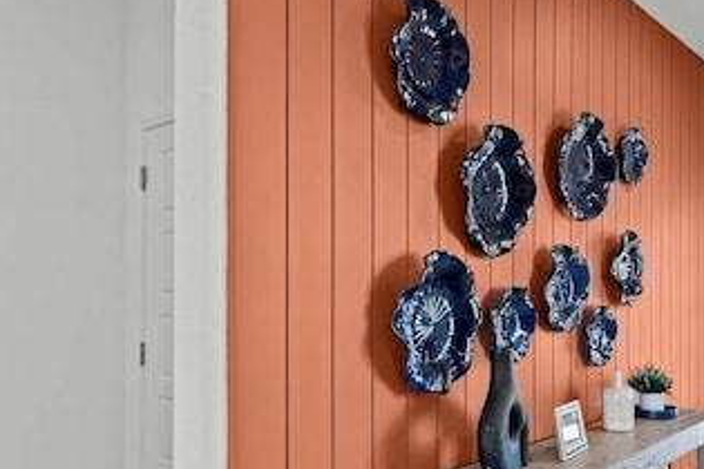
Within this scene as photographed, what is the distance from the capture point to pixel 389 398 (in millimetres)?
1866

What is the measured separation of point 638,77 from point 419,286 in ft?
6.51

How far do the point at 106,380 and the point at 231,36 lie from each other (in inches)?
82.1

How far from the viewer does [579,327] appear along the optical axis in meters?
2.66

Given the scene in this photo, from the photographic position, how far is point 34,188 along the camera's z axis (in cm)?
303

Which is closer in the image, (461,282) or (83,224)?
(461,282)

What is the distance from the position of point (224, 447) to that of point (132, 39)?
235 centimetres

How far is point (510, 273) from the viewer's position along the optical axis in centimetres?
229

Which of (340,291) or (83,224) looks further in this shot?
(83,224)

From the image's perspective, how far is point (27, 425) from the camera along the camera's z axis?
2.92 metres

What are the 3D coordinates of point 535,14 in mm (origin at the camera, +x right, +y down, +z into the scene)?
(669, -788, 2495)

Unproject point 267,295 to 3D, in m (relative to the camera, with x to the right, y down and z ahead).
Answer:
(-0.19, 0.14, 1.59)

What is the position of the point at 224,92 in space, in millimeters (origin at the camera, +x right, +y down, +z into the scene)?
(-267, -301, 1558)

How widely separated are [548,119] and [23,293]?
2202 millimetres

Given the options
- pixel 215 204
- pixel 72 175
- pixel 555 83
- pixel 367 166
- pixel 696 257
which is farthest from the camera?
pixel 696 257

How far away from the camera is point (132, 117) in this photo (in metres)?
3.27

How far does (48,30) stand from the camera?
311 cm

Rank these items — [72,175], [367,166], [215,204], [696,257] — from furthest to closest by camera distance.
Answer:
1. [696,257]
2. [72,175]
3. [367,166]
4. [215,204]

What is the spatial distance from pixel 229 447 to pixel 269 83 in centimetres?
82

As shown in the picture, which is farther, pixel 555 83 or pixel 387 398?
pixel 555 83

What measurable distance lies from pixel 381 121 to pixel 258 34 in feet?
1.40

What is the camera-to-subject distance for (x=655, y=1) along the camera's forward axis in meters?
3.17

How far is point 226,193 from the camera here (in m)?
1.55
